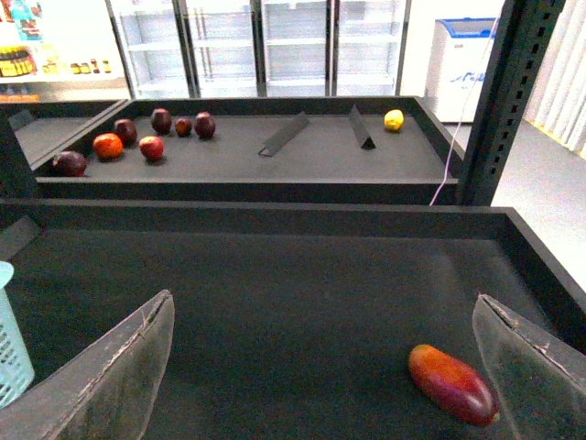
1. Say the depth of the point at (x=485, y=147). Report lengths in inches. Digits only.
28.0
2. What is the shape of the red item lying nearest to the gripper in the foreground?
Elongated with rounded ends
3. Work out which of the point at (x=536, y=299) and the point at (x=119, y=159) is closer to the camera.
point at (x=536, y=299)
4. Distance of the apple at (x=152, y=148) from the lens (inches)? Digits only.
45.4
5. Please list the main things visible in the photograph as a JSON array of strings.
["two gripper fingers", "elongated red and yellow item", "red and dark red round produce", "yellow item", "black display surfaces", "dark divider pieces", "pale perforated container", "empty shelves in the background", "thin pale cord"]
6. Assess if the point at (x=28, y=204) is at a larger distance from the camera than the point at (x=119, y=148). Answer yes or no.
no
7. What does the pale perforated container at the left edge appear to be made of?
Plastic
